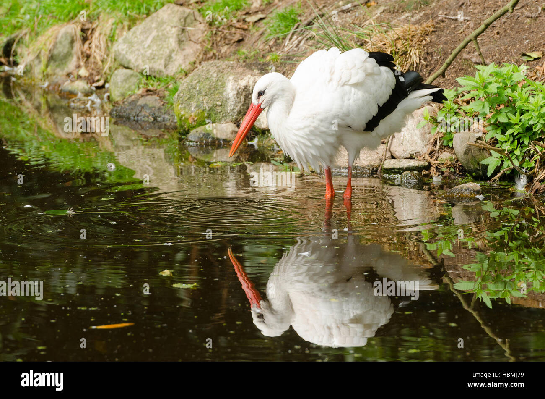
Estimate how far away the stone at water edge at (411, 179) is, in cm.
693.4
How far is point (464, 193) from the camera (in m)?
6.219
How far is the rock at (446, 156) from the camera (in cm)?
714.8
